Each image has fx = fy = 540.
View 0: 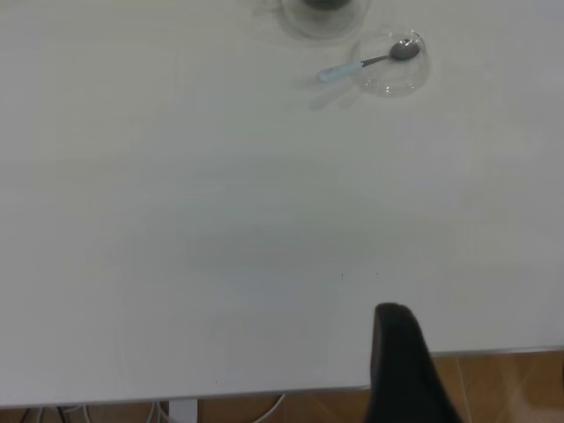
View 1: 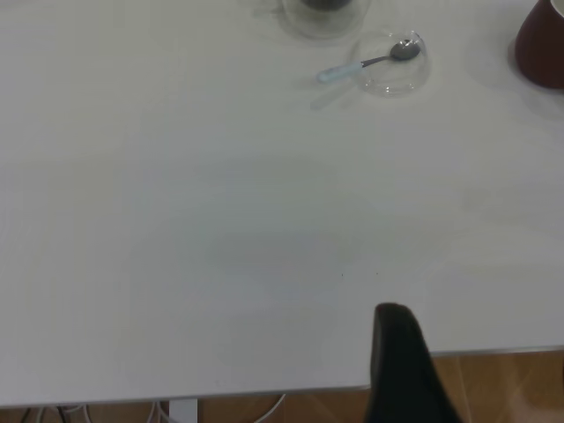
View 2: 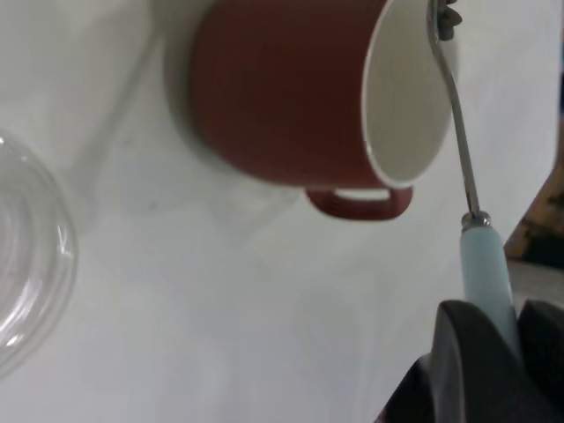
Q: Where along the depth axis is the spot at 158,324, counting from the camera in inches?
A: 9.8
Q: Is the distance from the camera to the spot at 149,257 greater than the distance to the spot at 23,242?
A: Yep
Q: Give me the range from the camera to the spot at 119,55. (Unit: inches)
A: 8.2
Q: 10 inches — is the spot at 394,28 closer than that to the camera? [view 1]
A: Nope
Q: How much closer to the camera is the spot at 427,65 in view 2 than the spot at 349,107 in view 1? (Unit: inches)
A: 13.5
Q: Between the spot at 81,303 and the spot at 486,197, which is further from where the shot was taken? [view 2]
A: spot at 486,197
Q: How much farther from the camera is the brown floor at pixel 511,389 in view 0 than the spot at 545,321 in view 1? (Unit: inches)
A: 30.9
